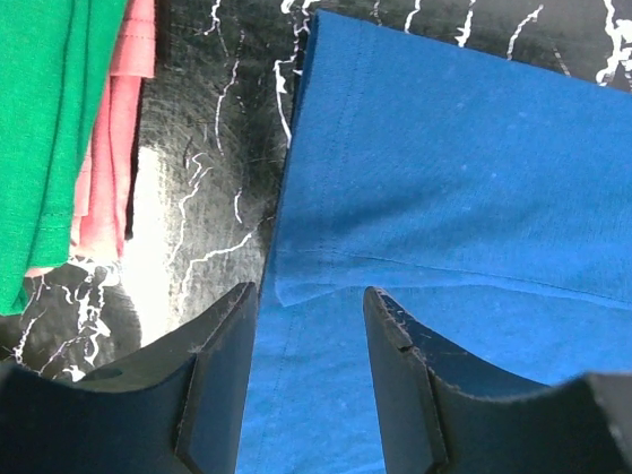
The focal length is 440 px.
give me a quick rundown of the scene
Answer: A wrist or hand-held camera looks down at a dark surface with white marble-like veins. A large piece of blue cloth, partly folded over, covers much of the right side, and green and pink fabrics sit at the left. Two black gripper fingers reach in from the bottom.
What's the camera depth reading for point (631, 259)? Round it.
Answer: approximately 26cm
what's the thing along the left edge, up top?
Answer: It's a piece of green fabric, apparently folded.
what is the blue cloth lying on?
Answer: The blue cloth is on a dark surface with white marble-like veins.
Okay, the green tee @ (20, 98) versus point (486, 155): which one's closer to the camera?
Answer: the green tee @ (20, 98)
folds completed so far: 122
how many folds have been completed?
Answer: 122 folds
